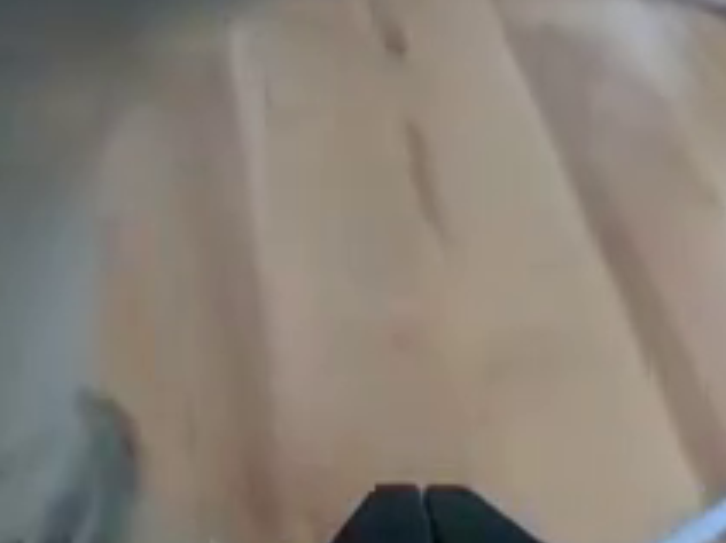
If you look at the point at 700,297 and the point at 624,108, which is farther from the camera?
the point at 624,108

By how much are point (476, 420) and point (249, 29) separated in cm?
15.9

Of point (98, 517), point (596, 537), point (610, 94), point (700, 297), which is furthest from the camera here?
point (610, 94)

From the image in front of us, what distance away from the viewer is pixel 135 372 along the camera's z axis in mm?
233

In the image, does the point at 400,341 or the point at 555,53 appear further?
the point at 555,53

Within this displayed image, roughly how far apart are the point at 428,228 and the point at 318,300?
0.04m

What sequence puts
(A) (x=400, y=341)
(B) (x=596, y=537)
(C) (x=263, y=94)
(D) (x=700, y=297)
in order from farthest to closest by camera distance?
(C) (x=263, y=94) → (D) (x=700, y=297) → (A) (x=400, y=341) → (B) (x=596, y=537)

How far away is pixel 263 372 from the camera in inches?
9.41

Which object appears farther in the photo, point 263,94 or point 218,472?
point 263,94

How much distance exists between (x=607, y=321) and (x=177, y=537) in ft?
0.39

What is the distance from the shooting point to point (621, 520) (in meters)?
0.23

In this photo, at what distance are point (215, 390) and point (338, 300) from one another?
4.1 centimetres

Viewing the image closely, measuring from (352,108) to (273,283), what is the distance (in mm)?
79

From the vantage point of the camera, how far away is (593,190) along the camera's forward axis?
31.0cm

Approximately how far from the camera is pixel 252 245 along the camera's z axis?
0.27m

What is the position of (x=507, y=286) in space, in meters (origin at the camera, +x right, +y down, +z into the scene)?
(0.035, 0.004, 0.273)

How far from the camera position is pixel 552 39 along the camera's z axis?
1.207ft

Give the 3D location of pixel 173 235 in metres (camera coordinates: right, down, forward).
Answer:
(-0.045, -0.008, 0.267)

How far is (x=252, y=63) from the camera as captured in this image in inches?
12.93

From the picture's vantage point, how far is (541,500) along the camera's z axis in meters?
0.23

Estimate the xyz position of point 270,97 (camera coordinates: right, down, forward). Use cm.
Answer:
(-2.6, -4.8, 31.8)

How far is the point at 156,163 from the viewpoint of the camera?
28.6 centimetres

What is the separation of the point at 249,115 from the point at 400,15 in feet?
0.26
